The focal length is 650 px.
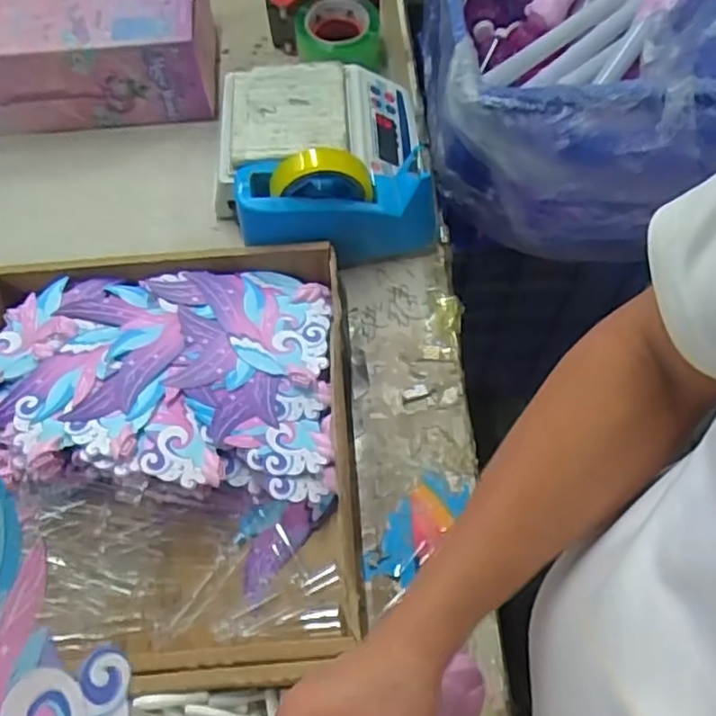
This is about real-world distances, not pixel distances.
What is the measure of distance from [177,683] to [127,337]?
29.2cm

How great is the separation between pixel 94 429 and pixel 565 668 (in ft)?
1.292

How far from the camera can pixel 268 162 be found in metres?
0.646

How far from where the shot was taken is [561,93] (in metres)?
0.673

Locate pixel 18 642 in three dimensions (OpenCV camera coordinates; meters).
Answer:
(-0.119, 0.099, 0.228)

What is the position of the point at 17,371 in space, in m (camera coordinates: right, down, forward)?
(-0.307, 0.012, 0.587)

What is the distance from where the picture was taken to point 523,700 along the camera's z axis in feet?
2.165

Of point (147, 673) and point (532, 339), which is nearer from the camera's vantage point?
point (147, 673)

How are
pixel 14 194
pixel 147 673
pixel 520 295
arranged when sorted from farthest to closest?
pixel 520 295 > pixel 14 194 > pixel 147 673

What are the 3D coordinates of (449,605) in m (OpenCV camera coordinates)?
(0.048, 0.129, 0.340)

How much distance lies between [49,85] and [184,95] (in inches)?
6.00

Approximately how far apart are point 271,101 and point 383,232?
0.201 meters

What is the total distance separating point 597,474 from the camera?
1.152ft

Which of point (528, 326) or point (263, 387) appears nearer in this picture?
point (263, 387)

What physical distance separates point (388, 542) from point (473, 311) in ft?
1.813

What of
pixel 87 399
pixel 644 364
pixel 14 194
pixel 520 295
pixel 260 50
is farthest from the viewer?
pixel 520 295

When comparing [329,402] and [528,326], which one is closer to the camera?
[329,402]

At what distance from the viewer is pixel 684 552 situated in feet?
0.918

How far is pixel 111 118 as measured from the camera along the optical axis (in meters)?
0.802

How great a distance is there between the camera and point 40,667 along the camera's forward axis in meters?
0.234

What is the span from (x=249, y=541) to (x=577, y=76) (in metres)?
0.796

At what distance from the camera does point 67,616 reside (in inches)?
19.81

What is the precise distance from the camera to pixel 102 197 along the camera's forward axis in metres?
0.765
